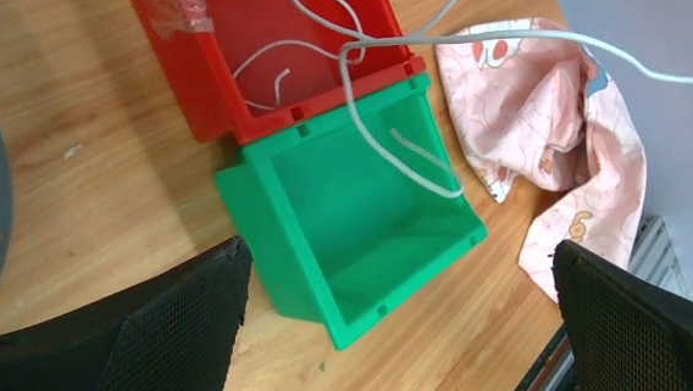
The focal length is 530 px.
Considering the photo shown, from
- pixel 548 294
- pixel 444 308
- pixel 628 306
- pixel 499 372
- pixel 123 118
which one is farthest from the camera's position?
pixel 548 294

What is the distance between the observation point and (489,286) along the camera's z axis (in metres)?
0.475

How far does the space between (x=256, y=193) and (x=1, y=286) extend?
129mm

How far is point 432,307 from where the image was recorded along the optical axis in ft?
1.421

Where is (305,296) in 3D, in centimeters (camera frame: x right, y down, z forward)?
(-2.2, 5.8, 30.7)

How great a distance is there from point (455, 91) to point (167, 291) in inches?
15.26

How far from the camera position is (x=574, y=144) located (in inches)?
20.50

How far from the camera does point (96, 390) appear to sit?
3.19 inches

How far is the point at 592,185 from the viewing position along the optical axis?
493 millimetres

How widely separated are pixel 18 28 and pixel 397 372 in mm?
328

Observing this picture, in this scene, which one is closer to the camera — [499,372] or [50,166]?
[50,166]

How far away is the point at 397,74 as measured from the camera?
12.81 inches

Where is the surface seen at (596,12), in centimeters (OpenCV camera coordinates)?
(31.1, -22.8, 61.9)

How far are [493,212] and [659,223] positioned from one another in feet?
1.167

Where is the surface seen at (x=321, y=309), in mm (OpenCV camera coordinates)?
(-12, 60, 281)

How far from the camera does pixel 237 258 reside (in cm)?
14.3

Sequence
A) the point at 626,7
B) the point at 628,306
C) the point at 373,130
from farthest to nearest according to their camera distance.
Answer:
1. the point at 626,7
2. the point at 373,130
3. the point at 628,306

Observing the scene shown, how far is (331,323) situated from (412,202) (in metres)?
0.168

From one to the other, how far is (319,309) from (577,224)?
34.7cm

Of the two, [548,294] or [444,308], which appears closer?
[444,308]

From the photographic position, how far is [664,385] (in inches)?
3.18

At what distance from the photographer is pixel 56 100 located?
29.4 centimetres
